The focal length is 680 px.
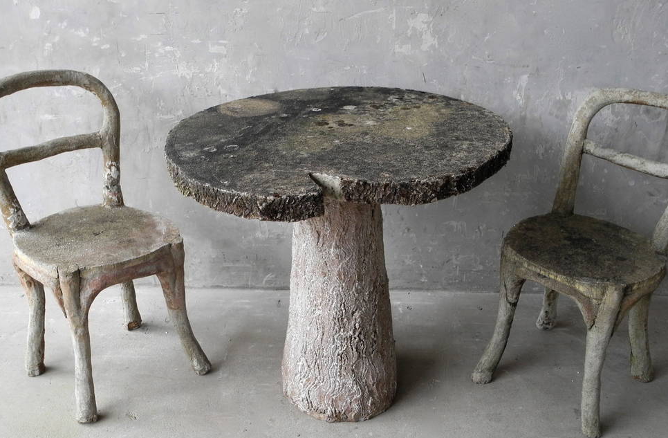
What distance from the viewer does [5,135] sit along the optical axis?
2.88 meters

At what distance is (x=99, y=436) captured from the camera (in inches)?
87.5

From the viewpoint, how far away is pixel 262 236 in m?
3.02

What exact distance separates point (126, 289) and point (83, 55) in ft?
3.06

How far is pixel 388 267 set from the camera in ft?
9.97

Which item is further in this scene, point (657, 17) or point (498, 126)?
point (657, 17)

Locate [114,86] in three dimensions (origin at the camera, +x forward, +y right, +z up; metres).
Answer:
(2.77, -0.88, 0.53)

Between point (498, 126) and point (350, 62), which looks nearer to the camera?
point (498, 126)

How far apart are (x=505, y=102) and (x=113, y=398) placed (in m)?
1.84

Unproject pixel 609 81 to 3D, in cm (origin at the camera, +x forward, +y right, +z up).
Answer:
(265, 107, 53)

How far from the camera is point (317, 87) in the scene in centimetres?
261

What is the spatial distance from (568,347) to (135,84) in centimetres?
200

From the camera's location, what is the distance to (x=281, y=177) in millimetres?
1747

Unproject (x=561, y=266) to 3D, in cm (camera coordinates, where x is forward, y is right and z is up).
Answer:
(211, 71, -15)

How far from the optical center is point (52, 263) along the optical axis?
2135 millimetres

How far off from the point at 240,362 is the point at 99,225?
0.73 meters

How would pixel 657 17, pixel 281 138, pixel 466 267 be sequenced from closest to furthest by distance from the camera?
pixel 281 138
pixel 657 17
pixel 466 267

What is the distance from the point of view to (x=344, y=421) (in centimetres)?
228

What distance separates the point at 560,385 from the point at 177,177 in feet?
5.04

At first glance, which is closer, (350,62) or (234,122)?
(234,122)

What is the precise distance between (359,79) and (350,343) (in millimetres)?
1062

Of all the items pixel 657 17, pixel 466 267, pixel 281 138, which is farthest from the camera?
pixel 466 267

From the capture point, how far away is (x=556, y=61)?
2.63m
